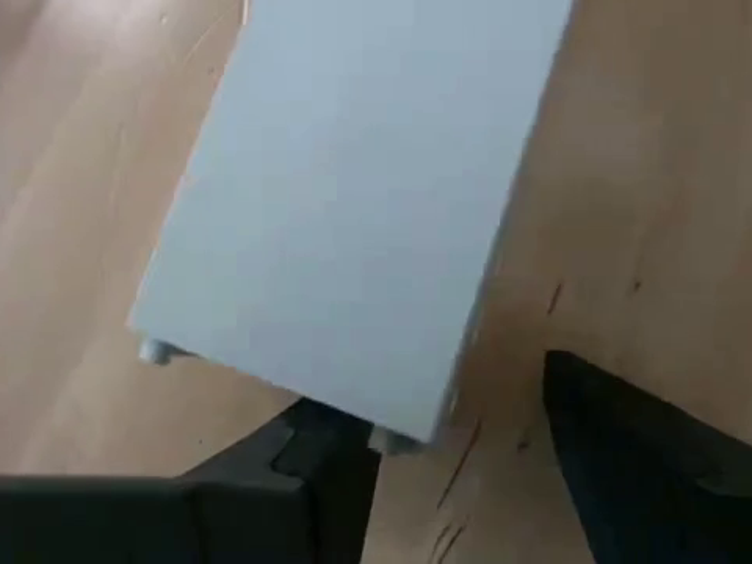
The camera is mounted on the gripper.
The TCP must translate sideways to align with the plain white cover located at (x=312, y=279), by 2.5 cm to the left.
